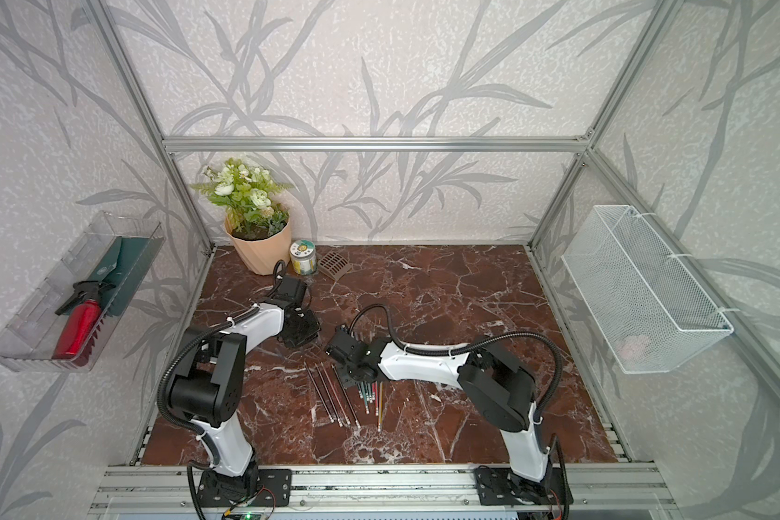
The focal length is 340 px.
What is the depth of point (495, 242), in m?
1.26
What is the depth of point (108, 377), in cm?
78.9
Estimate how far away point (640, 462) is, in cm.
82.4
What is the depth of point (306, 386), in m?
0.90
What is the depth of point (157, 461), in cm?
79.3
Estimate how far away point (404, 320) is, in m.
1.03
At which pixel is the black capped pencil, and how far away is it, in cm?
(357, 425), 83.8 cm
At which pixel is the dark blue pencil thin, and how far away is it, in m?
(330, 417), 0.847 m
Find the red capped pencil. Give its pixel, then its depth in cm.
(347, 422), 83.9 cm
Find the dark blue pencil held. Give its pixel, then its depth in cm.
(339, 422), 83.8 cm
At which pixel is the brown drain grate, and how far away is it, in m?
(332, 262), 1.147 m
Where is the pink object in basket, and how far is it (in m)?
(632, 350), 0.727 m
